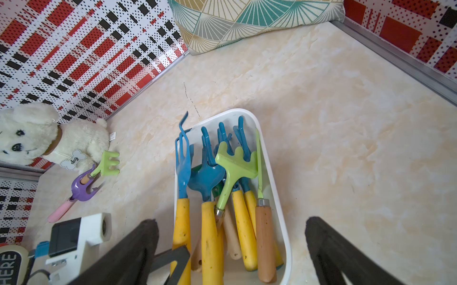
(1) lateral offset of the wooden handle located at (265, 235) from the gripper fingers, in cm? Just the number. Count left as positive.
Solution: -4.5
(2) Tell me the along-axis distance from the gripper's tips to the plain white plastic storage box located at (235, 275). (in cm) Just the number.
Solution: 6.2
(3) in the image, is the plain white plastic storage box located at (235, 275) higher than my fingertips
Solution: no
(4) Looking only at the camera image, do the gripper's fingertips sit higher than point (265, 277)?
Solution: yes
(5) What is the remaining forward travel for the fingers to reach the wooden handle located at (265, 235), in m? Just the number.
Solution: 0.070
